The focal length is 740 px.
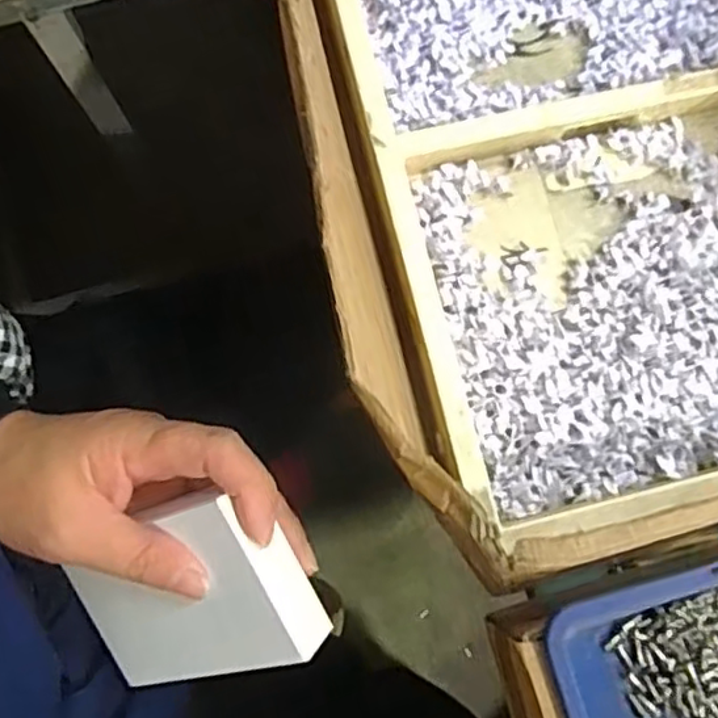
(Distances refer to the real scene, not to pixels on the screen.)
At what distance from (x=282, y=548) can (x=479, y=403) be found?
3.70 inches

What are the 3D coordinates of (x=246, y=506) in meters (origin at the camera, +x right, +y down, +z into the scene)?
(-0.040, 0.053, 0.274)

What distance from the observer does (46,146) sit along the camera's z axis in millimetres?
977

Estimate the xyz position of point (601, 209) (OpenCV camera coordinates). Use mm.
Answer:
(104, -64, 311)

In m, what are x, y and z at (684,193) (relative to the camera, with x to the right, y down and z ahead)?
(0.140, -0.071, 0.310)

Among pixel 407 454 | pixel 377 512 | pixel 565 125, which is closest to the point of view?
pixel 407 454

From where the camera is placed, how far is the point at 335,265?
28.5 centimetres

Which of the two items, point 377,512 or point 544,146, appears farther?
point 377,512

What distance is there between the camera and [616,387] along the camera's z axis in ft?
0.953

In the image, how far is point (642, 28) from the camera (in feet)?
1.045

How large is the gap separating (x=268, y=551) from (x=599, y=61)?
249 millimetres

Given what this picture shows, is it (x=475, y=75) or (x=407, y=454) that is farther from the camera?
(x=475, y=75)

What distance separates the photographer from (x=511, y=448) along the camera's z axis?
0.952 ft

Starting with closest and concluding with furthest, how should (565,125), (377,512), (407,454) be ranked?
(407,454), (565,125), (377,512)

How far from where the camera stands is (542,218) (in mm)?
311

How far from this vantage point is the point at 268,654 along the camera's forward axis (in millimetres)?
297

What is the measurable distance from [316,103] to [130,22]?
0.708 m

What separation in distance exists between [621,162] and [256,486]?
202 mm

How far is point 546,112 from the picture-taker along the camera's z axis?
299 mm

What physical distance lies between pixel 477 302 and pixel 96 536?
169mm

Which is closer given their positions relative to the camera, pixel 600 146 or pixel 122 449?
pixel 122 449

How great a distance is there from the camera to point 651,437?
28.4cm

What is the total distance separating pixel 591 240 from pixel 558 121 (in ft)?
0.169
